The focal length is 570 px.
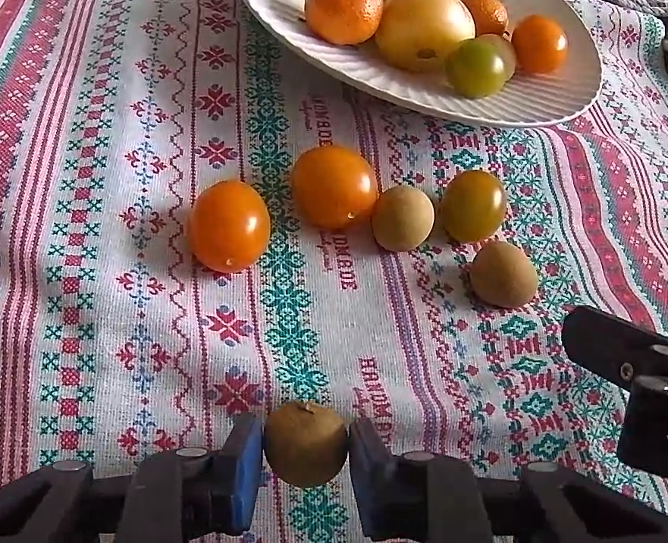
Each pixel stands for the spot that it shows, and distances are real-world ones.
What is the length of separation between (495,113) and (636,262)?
105mm

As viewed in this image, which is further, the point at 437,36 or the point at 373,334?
the point at 437,36

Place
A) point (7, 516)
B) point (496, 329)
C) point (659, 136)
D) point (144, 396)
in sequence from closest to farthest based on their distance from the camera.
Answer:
point (7, 516) → point (144, 396) → point (496, 329) → point (659, 136)

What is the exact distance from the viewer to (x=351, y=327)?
0.211 meters

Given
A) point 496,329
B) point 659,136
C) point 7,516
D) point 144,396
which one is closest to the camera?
point 7,516

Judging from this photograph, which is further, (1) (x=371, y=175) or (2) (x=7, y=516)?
(1) (x=371, y=175)

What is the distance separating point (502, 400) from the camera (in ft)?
0.662

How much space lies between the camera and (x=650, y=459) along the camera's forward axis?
4.20 inches

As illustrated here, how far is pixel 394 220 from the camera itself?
222 millimetres

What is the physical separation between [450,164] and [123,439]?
0.185 metres

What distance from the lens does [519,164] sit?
269 millimetres

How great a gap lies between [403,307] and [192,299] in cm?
8.0

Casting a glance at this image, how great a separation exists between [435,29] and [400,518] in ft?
0.751

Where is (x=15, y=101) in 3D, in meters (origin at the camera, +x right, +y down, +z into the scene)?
(-0.146, -0.081, 0.224)

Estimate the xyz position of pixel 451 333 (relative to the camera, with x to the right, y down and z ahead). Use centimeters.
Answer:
(4.6, 2.4, 21.6)

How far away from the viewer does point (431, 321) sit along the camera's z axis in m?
0.217

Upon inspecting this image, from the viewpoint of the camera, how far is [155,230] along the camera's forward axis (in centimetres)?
21.1

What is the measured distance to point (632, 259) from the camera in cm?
26.0

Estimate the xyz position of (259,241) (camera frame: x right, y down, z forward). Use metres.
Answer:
(-0.027, -0.011, 0.204)

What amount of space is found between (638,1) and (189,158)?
390 mm

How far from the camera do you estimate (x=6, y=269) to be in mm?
185

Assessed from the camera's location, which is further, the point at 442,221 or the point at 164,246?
the point at 442,221

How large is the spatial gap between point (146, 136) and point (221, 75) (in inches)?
1.98
